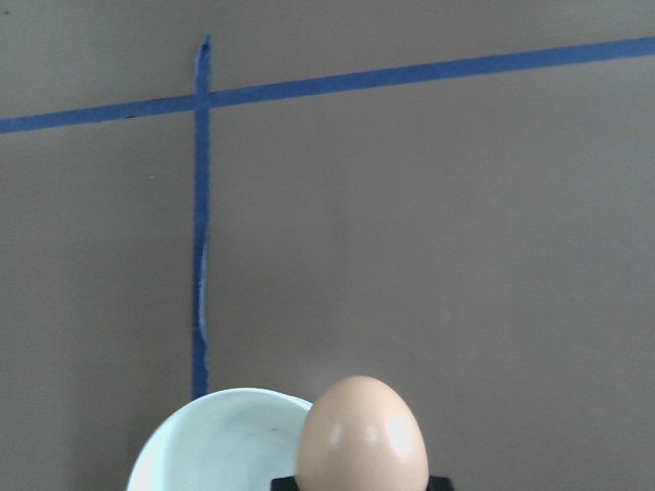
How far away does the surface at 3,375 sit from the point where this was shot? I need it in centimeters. Roughly 29.9 centimeters.
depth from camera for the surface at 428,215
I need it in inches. I'd say 10.5 inches.
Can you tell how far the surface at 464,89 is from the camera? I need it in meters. About 0.269 meters from the camera.
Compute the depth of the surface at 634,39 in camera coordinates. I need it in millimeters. Its depth is about 256 millimeters.
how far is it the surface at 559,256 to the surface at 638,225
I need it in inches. Close to 1.7 inches.
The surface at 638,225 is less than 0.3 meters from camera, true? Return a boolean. true
